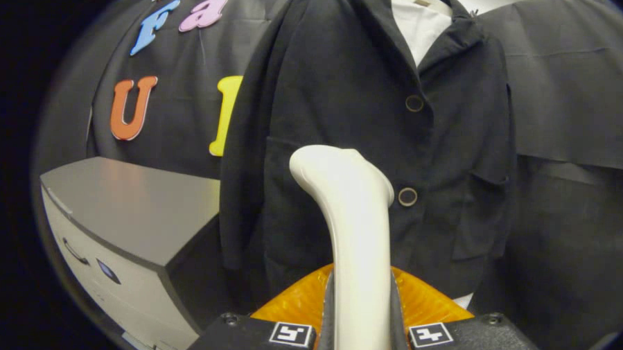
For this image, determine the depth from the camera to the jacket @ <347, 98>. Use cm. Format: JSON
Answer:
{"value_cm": 24}
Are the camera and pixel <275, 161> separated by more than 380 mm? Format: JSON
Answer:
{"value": false}
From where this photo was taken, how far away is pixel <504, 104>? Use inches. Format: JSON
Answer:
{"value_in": 10}
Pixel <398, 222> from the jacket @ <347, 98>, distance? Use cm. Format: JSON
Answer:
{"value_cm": 18}
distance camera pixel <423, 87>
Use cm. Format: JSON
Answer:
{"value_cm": 24}
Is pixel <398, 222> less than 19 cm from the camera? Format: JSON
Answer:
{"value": false}
